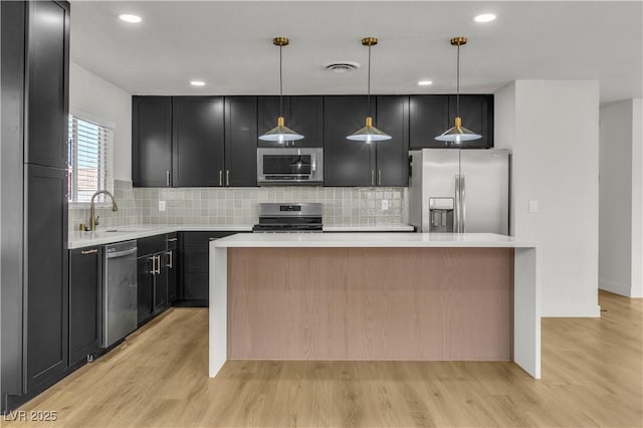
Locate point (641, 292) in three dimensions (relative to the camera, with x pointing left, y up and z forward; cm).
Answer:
(-397, -98, 565)

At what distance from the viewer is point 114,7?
9.75ft

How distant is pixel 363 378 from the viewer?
9.69 ft

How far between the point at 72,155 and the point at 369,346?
3.11 m

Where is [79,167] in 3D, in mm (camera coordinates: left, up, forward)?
(2243, 434, 4227)

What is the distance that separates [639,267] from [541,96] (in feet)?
8.87

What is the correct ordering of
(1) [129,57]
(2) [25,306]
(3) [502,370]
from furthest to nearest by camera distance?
(1) [129,57], (3) [502,370], (2) [25,306]

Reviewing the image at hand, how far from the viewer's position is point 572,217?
15.5 feet

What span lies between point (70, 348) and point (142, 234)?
132 cm

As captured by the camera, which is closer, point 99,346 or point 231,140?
point 99,346

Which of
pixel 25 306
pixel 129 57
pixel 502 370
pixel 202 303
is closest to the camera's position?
pixel 25 306

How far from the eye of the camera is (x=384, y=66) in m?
4.19

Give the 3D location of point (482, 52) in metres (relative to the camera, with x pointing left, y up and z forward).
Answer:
(-1.35, 1.35, 3.82)

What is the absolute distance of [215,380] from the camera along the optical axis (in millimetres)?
2920

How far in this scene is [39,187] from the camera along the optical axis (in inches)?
102

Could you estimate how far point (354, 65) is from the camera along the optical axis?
13.5 ft

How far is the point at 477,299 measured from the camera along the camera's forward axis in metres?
3.29

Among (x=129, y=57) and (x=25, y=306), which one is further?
(x=129, y=57)

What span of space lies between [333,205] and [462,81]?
2.04m

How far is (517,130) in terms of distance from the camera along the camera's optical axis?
469 cm

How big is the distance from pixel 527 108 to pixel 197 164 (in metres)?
3.69

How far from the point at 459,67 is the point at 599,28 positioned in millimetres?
1175

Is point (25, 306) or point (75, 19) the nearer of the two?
point (25, 306)
